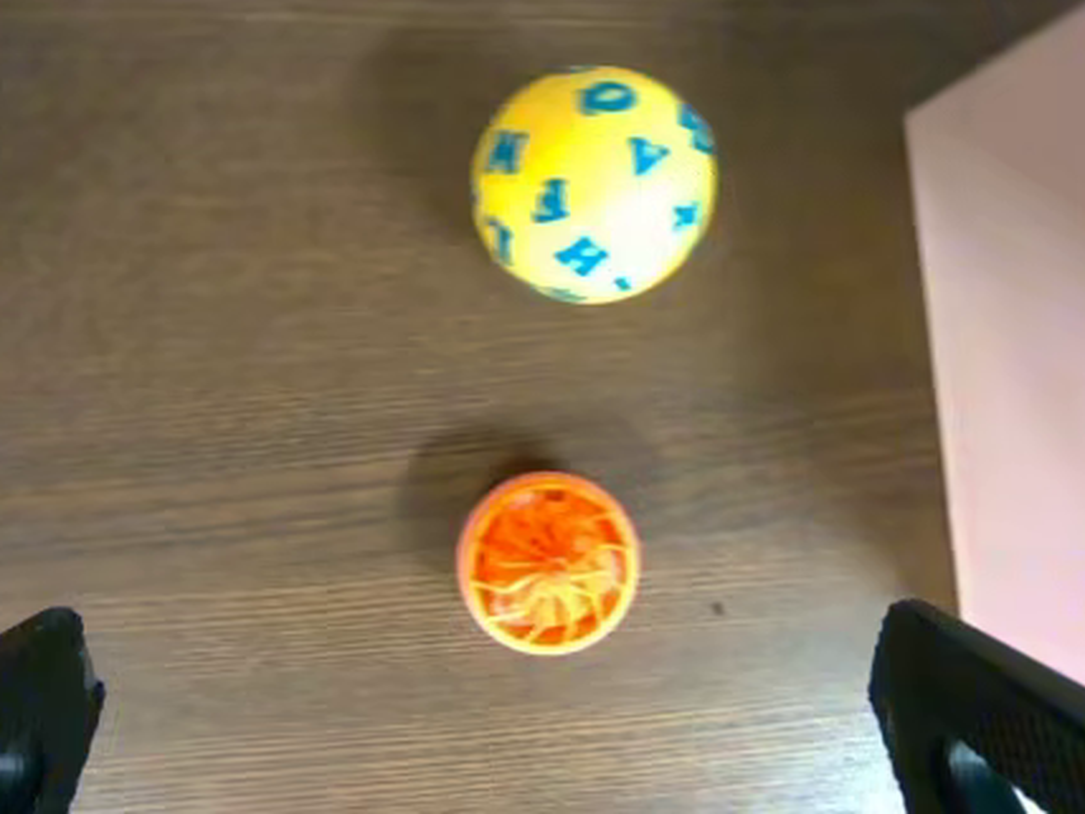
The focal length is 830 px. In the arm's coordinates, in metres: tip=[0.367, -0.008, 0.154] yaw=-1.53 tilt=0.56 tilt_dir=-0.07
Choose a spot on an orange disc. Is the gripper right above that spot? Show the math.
Orange disc: pixel (548, 556)
Spot straight below the gripper: (451, 520)
Offset right in the image ≈ 0.027 m
Offset up in the image ≈ -0.007 m
Image right, in the arm's axes = (cos(yaw), sin(yaw)) = (cos(-1.53), sin(-1.53)) = (0.041, -0.999)
Image up, in the arm's axes = (-sin(yaw), cos(yaw)) = (0.999, 0.041)
Move = offset right × image right + offset up × image up = 0.027 × (0.041, -0.999) + (-0.007) × (0.999, 0.041) = (-0.006, -0.027) m
Target = tip + move = (0.367, -0.008) + (-0.006, -0.027) = (0.361, -0.035) m
Length of the move = √((-0.006)² + (-0.027)²) = 0.028 m
Lined up (within 0.02 m)? 0.028 ≥ 0.02, so no
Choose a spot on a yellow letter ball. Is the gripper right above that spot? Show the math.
Yellow letter ball: pixel (594, 163)
Spot straight below the gripper: (451, 520)
Offset right in the image ≈ 0.033 m
Offset up in the image ≈ 0.094 m
Image right, in the arm's axes = (cos(yaw), sin(yaw)) = (cos(-1.53), sin(-1.53)) = (0.041, -0.999)
Image up, in the arm's axes = (-sin(yaw), cos(yaw)) = (0.999, 0.041)
Move = offset right × image right + offset up × image up = 0.033 × (0.041, -0.999) + 0.094 × (0.999, 0.041) = (0.095, -0.029) m
Target = tip + move = (0.367, -0.008) + (0.095, -0.029) = (0.462, -0.037) m
Length of the move = √(0.095² + (-0.029)²) = 0.099 m
Lined up (within 0.02 m)? 0.099 ≥ 0.02, so no
